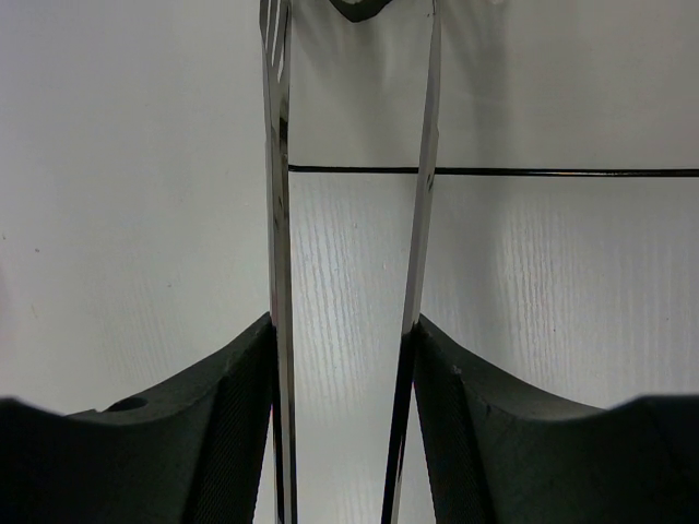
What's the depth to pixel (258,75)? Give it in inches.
It's 8.6 in away.
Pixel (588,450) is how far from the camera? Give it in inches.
It's roughly 1.8 in from the lens.
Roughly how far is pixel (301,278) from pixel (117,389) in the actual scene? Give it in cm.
Looks like 16.8 cm.
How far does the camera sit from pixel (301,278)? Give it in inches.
Somewhere near 9.3 in.
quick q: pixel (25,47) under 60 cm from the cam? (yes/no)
Yes.
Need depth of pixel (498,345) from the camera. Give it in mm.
Somewhere near 215 mm.
